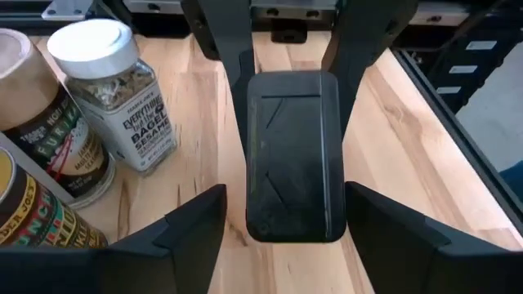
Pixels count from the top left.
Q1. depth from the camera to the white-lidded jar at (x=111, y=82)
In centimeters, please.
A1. 15.3

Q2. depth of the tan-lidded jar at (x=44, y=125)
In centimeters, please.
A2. 14.4

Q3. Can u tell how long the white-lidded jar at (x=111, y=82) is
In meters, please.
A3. 0.110

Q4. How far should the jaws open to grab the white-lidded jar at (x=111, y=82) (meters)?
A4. 0.051

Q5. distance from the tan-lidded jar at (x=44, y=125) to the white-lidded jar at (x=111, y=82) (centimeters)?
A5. 4.2

